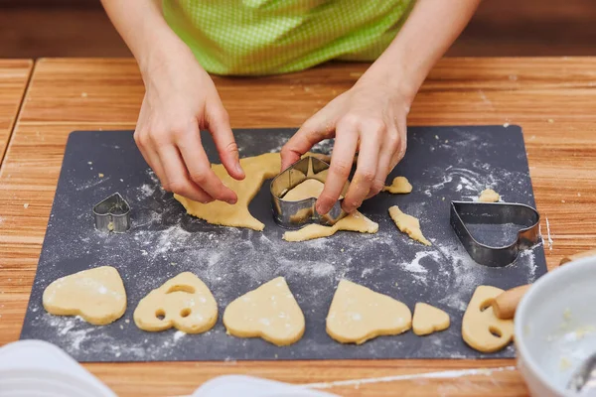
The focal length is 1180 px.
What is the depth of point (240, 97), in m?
1.198
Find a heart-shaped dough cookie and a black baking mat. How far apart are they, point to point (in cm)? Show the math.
Heart-shaped dough cookie: pixel (365, 315), depth ≈ 94.8 cm
Black baking mat: pixel (275, 257), depth ≈ 101.3 cm
Offset in the image plane ≈ 8.5 cm
Depth offset = 101.3 - 94.8 = 6.5 cm
Total distance = sqrt(offset in the image plane^2 + depth offset^2) = sqrt(8.5^2 + 6.5^2) = 10.7 cm
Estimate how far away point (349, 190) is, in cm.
102.3
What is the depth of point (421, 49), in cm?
112.4
